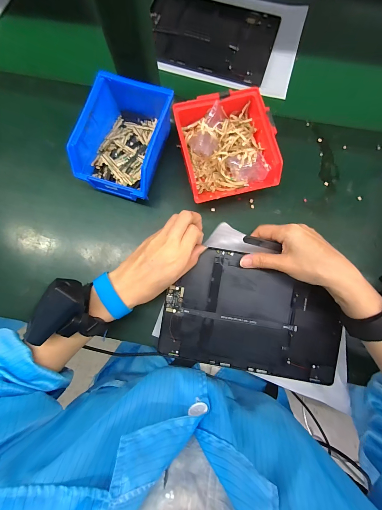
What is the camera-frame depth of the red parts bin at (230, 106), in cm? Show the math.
Edge pixels: (216, 92), (239, 194)
Actual size across the line of sight ≈ 14.9 cm
Size in pixels = √((239 − 216)² + (194 − 92)²) = 105 px
Focal length ≈ 230 px
Depth = focal length × actual size / size in pixels = 230 × 14.9 / 105 = 32.6 cm
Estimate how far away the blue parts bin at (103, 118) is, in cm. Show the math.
Edge pixels: (136, 81), (101, 191)
Actual size across the line of sight ≈ 16.6 cm
Size in pixels = √((136 − 101)² + (191 − 81)²) = 115 px
Depth = focal length × actual size / size in pixels = 230 × 16.6 / 115 = 33.2 cm
